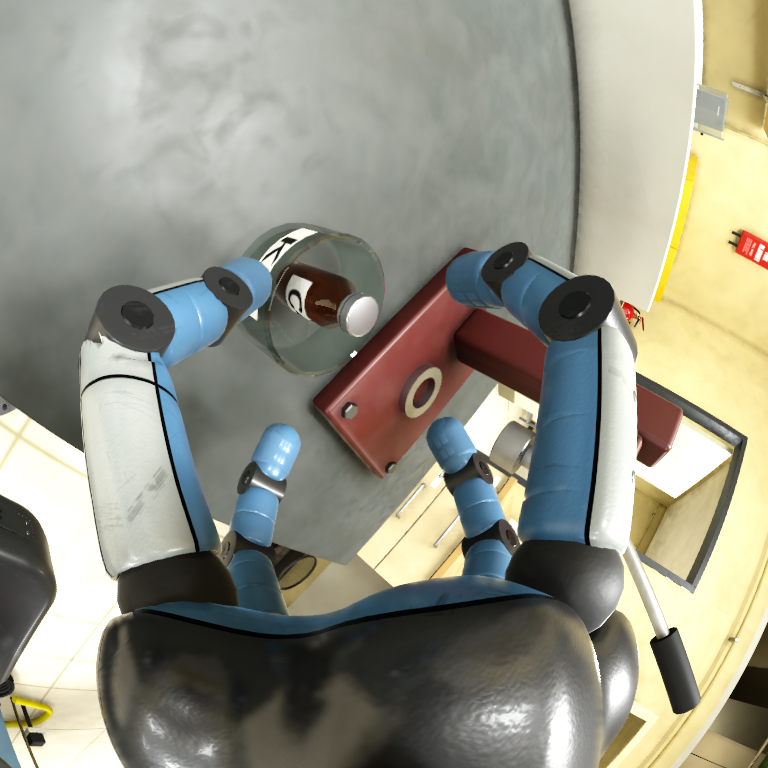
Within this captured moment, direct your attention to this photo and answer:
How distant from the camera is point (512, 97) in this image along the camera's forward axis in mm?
262

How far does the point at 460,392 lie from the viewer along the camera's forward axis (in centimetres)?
46.4

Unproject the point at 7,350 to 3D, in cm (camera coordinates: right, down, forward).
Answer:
(-16.7, -1.5, 9.9)

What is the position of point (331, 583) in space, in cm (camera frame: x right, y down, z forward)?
(-28.9, 109.7, 178.1)

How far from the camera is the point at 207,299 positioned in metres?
0.08

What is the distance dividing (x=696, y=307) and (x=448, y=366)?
297.3cm

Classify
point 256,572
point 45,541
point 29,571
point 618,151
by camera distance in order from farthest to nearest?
point 618,151
point 45,541
point 29,571
point 256,572

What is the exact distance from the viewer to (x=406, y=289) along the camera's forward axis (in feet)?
0.95

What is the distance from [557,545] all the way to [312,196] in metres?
0.20

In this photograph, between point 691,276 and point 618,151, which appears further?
point 691,276

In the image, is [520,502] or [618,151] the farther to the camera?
[520,502]

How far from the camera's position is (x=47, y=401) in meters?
0.12

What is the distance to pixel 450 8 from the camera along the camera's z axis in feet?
0.54

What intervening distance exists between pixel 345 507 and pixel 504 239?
1.136 feet

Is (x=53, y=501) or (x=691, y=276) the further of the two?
(x=691, y=276)

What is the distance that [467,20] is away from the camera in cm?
17.9

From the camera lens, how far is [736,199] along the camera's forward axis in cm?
126.6

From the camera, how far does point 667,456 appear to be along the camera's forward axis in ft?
7.12

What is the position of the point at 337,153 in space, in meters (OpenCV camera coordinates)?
(-0.027, -0.135, 0.182)

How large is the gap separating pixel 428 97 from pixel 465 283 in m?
0.20

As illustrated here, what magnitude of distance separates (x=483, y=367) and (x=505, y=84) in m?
0.28

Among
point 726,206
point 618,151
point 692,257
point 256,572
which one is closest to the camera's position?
point 256,572

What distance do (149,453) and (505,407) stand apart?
4184 millimetres
